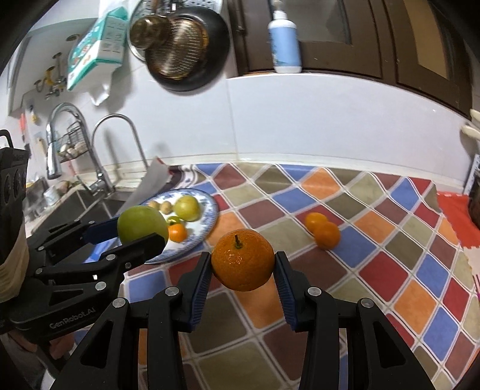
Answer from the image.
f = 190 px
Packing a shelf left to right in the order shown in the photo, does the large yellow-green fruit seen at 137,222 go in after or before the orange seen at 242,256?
before
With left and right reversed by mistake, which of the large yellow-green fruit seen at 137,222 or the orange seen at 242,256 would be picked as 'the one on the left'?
the orange
